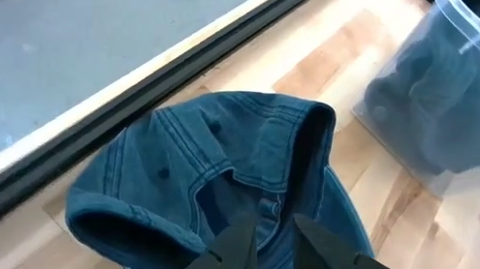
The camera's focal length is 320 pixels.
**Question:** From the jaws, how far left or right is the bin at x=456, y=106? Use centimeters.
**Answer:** right: 15.5

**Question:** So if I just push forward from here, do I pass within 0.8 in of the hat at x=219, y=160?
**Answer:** no

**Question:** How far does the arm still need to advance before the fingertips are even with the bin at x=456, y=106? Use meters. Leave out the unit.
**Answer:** 0.156

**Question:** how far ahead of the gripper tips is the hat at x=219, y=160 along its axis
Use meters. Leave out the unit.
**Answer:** 0.127

